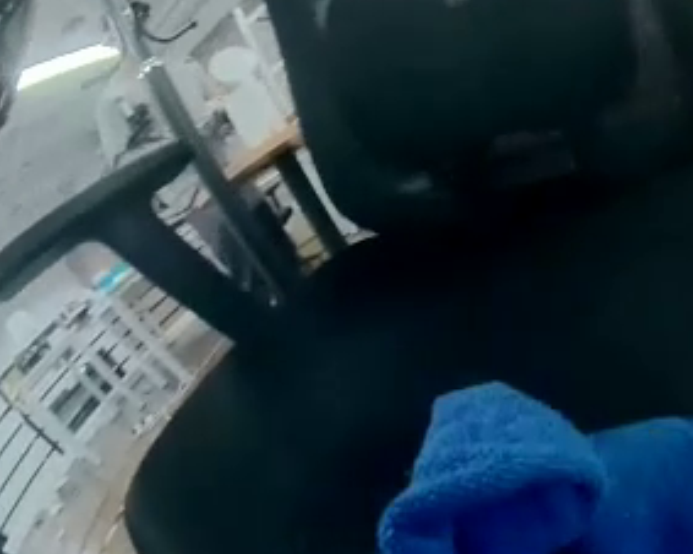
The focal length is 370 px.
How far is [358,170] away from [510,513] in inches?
17.12

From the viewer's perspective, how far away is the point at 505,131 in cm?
35.0

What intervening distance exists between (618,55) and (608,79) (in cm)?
2.4

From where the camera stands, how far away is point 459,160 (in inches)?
15.39

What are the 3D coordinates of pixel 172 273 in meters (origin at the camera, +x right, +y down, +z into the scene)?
(-0.180, -0.008, 0.407)

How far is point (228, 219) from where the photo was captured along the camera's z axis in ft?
2.640

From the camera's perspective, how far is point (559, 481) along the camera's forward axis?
63 mm

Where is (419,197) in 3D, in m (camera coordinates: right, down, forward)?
(0.080, -0.092, 0.430)

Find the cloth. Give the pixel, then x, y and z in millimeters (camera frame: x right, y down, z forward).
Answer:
(552, 503), at (43, 51, 64)

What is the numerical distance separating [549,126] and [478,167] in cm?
8.5

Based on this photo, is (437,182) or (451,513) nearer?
(451,513)

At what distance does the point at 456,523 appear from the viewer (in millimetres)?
67

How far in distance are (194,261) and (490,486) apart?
1.328ft

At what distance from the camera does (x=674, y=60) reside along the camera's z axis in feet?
0.764

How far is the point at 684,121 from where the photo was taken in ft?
0.804

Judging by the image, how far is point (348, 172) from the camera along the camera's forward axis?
46.9 centimetres

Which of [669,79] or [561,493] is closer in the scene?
[561,493]

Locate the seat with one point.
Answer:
[689, 319]
